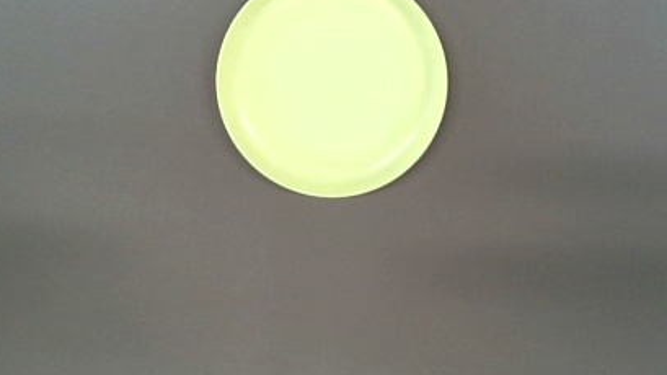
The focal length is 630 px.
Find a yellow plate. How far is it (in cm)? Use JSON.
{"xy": [333, 67], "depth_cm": 51.7}
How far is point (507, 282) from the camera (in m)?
0.555
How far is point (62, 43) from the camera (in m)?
0.525
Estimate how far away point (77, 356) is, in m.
0.594
